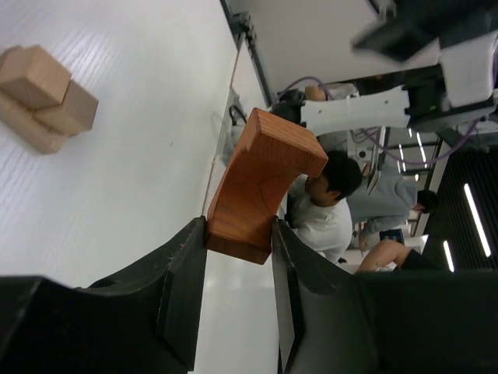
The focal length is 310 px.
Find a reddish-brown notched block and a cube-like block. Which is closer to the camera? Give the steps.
Reddish-brown notched block: pixel (275, 151), depth ≈ 11.3 cm
Cube-like block: pixel (33, 78), depth ≈ 20.7 cm
Depths: 11.3 < 20.7
Closer to the camera: reddish-brown notched block
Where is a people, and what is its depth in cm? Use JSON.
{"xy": [384, 209], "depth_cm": 262.8}
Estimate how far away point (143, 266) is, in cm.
8.7
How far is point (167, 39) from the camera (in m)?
0.453
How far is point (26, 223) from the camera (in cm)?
23.6
